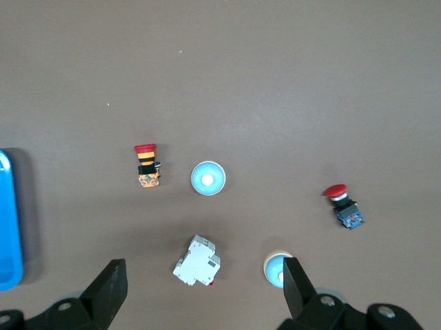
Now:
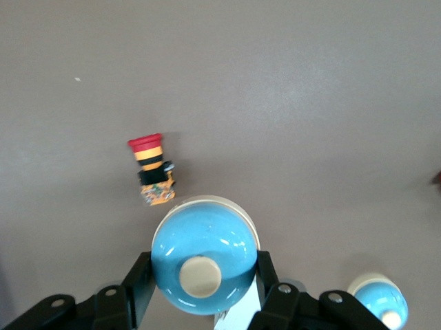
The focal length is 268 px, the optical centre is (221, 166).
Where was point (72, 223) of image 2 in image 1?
[90, 195]
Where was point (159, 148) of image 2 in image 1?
[153, 152]
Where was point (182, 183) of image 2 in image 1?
[165, 177]
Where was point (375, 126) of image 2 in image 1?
[289, 155]
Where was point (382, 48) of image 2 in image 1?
[296, 108]
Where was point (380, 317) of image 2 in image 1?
[278, 276]
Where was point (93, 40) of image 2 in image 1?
[121, 82]
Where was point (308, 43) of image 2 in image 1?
[252, 100]
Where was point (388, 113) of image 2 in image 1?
[298, 148]
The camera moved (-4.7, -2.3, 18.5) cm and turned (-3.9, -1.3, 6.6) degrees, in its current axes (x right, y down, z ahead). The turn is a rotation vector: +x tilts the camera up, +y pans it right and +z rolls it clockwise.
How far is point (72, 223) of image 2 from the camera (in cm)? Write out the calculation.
Same point in image 1: (90, 195)
Lens distortion: small
With the camera's turn undone = (90, 195) rotated by (3.9, 1.3, -6.6) degrees = (101, 191)
Shift in y = 191 - 223 = -32 px
Pixels from centre = 191 - 166 = 25 px
Depth = (focal length × move down - pixels from centre × move ahead) / shift = (268 × (-2.3) - 25 × 18.5) / (-32) = (-616.4 - 462.5) / (-32) = -1078.9 / (-32) = 33.7 cm
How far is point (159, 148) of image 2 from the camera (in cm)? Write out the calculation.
Same point in image 1: (153, 152)
Lens distortion: small
With the camera's turn undone = (153, 152) rotated by (3.9, 1.3, -6.6) degrees = (157, 141)
Shift in y = 141 - 148 = -7 px, too small to triangulate
Depth by eye ≈ 29.5 cm
